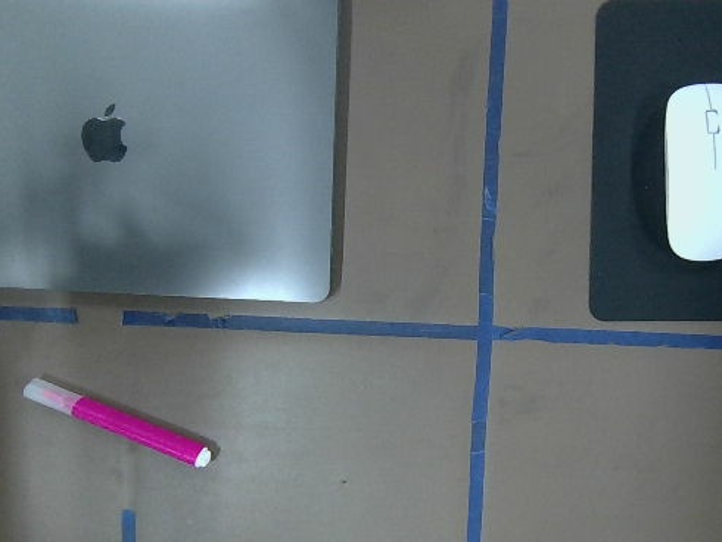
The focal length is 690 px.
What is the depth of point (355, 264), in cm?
46.6
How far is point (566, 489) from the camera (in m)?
0.48
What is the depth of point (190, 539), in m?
0.49
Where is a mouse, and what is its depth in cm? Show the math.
Position in the image: (712, 171)
Edge pixels: (712, 84), (712, 261)
Size in pixels = 261 - 84 = 177 px
True size ≈ 11.2 cm
Distance = focal length × true size / size in pixels = 690 × 11.2 / 177 = 43.7 cm
